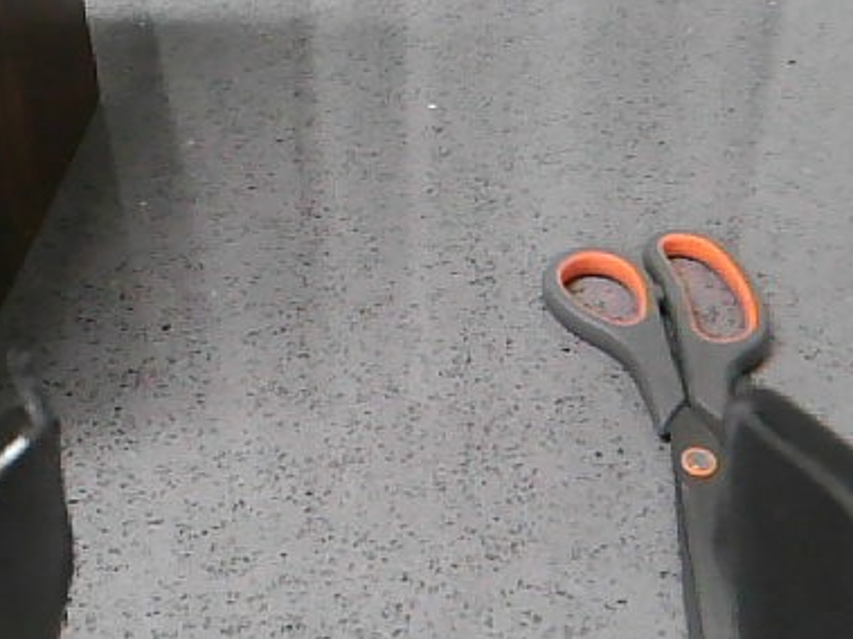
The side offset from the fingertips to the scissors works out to 4.0 inches right.
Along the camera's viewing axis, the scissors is 14.7 inches out.
